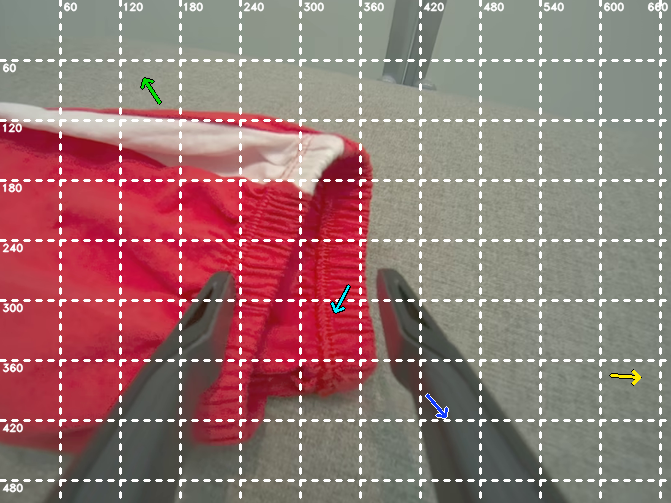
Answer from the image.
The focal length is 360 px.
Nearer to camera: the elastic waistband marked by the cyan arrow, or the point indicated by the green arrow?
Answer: The elastic waistband marked by the cyan arrow.
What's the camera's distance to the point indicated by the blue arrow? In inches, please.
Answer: ~2.7 inches.
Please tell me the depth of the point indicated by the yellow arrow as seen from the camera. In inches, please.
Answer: ~5.4 inches.
